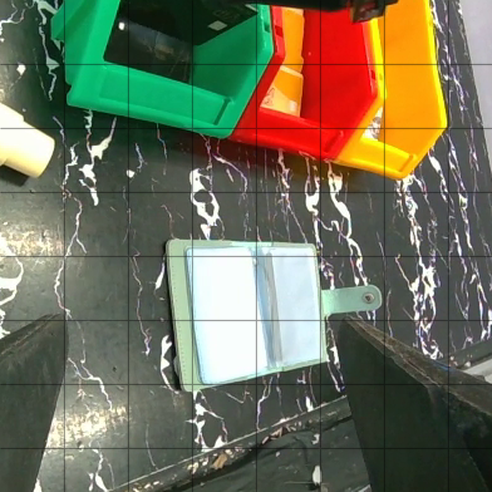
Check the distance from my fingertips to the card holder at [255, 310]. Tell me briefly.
Distance is 9 in.

